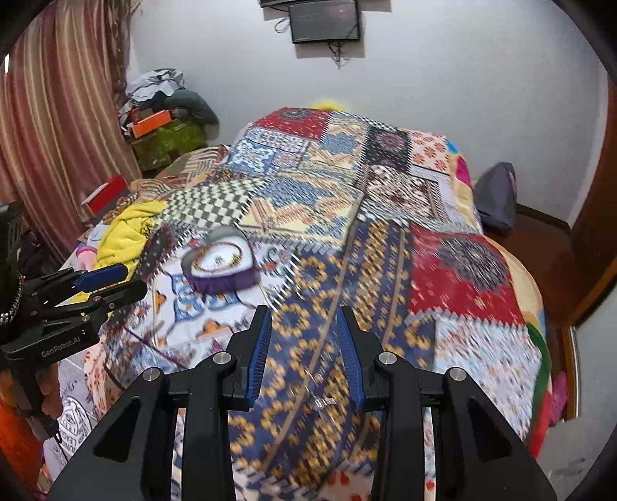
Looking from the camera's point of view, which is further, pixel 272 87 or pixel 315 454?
pixel 272 87

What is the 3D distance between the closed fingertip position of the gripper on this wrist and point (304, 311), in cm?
13.8

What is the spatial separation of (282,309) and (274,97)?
152.2 cm

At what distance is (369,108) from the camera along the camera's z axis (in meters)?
1.197

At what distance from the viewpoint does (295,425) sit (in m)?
0.171

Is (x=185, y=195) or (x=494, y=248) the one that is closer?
(x=494, y=248)

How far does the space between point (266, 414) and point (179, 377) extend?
15.8cm

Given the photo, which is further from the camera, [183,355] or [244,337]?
[183,355]

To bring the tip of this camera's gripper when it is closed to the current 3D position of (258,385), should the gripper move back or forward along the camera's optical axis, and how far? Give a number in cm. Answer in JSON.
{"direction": "back", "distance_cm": 5.9}

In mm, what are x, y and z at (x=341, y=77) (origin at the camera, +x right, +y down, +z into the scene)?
(240, -1043, 1101)

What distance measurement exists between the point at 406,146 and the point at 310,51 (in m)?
0.992

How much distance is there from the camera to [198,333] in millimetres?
244

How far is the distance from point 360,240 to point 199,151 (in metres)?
1.130

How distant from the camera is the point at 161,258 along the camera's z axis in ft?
1.117

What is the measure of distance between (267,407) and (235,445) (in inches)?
2.07

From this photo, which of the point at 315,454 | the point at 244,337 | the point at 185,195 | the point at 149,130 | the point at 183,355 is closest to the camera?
the point at 244,337

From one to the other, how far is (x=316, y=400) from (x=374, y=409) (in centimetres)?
15.6

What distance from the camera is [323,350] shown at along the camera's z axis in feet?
0.764

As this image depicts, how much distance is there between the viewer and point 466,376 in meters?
0.060

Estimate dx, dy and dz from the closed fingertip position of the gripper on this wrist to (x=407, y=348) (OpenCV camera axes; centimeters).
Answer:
(9.4, 4.7, 5.7)

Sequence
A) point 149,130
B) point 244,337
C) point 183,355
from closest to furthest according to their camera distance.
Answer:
point 244,337, point 183,355, point 149,130

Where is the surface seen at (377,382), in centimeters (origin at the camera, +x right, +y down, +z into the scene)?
(2.5, 4.3, 6.8)

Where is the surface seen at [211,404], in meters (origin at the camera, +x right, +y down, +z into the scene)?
(-0.024, 0.041, 0.052)

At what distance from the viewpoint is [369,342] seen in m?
0.090

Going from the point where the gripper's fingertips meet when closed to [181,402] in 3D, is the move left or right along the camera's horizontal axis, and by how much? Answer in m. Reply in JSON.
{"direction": "left", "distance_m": 0.039}

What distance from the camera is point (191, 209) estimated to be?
0.390 metres

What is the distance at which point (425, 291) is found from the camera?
23.5 centimetres
